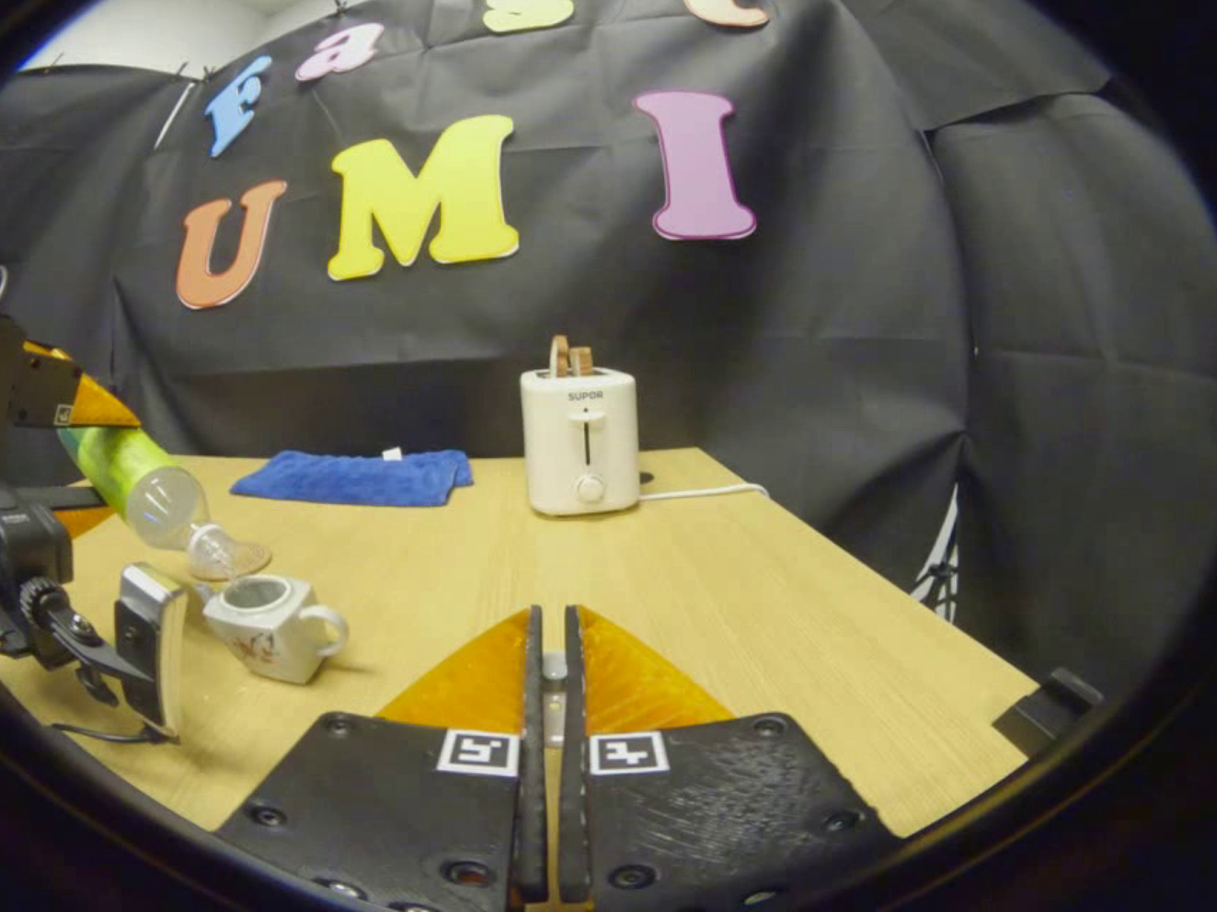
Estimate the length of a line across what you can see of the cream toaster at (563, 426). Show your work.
Actual span ≈ 12.4 cm
Edge pixels: (523, 430), (638, 420)
Span in the image = sqrt((638 - 523)^2 + (430 - 420)^2) = 115 px
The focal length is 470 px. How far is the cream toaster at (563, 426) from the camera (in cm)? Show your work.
Distance = focal length * actual span / span in the image = 470 * 12.4 / 115 = 50.7 cm
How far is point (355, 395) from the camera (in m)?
0.81
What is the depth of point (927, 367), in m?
0.60
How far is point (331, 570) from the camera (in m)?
0.39
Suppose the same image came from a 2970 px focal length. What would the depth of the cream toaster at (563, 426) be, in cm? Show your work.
Distance = focal length * actual span / span in the image = 2970 * 12.4 / 115 = 320.2 cm
